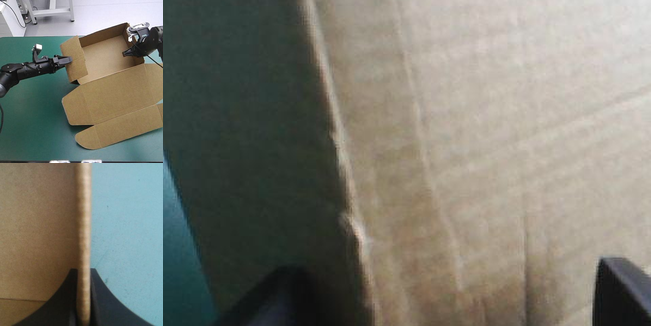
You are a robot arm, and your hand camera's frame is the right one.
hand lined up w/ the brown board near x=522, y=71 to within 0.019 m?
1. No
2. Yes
1
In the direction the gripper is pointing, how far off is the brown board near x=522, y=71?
2.1 cm
